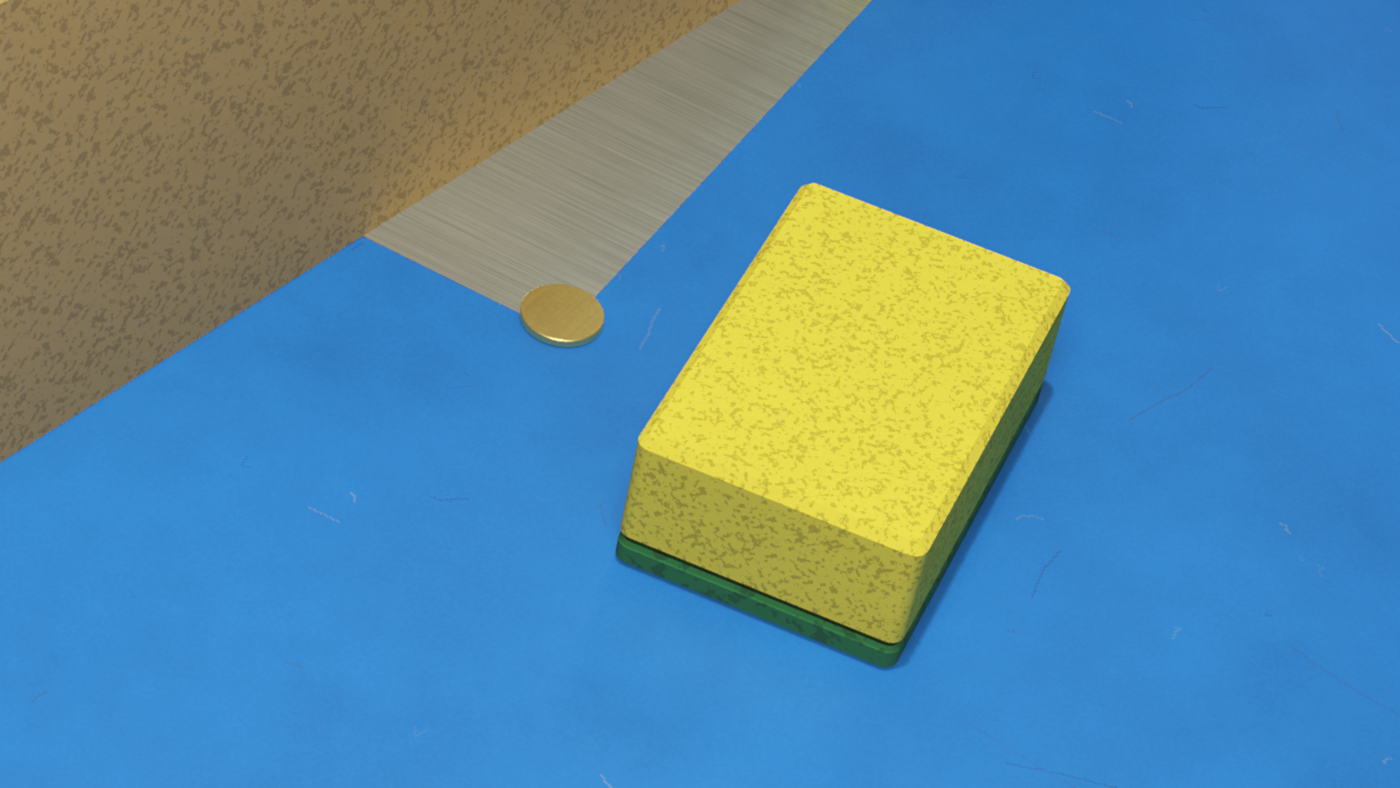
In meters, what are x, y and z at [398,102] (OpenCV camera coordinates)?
(-0.064, -0.061, 0.900)

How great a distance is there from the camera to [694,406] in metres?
0.846

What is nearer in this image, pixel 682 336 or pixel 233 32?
pixel 233 32

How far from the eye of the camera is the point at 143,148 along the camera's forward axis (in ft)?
2.727

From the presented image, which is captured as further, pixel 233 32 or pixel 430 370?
pixel 430 370

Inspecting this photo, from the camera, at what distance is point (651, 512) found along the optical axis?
84.7 cm

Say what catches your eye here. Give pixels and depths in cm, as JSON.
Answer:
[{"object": "coin", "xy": [561, 315], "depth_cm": 90.8}]

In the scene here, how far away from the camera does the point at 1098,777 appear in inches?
32.96

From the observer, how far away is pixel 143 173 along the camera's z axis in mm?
836

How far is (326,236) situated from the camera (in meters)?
0.907

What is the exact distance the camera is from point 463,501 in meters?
0.865

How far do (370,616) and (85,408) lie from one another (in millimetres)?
78

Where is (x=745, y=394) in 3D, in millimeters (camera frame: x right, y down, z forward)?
(9, 0, 851)

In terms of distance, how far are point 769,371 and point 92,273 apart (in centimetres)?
13.6

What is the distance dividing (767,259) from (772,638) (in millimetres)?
83

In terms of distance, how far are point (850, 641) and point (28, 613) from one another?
16.1 centimetres

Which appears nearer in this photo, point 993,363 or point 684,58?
point 993,363

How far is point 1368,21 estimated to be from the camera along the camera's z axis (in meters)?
1.036
